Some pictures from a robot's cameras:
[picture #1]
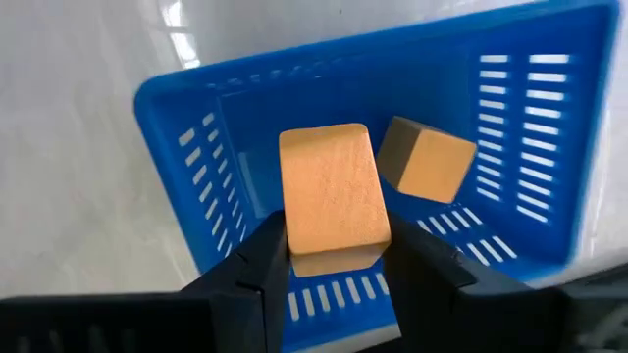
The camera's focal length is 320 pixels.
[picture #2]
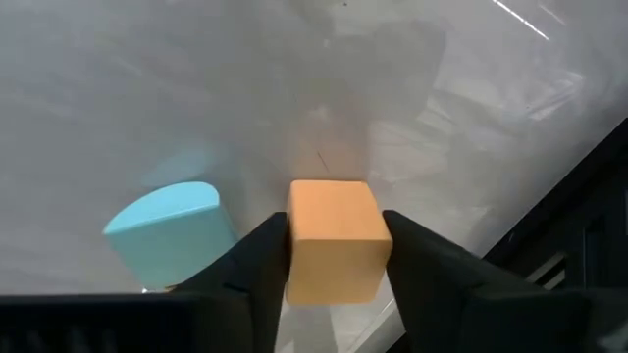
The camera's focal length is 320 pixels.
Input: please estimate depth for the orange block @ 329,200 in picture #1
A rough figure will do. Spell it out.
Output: Four inches
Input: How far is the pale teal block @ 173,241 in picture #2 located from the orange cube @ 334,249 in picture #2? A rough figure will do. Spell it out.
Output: Two inches
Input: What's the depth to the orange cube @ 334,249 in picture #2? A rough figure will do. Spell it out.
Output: Four inches
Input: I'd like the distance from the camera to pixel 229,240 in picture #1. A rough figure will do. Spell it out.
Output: Six inches
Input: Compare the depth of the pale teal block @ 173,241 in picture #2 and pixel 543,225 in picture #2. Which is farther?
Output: Pixel 543,225 in picture #2
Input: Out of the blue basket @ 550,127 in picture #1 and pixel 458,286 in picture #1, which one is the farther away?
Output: The blue basket @ 550,127 in picture #1
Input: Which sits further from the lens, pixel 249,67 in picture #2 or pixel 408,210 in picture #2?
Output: Pixel 408,210 in picture #2
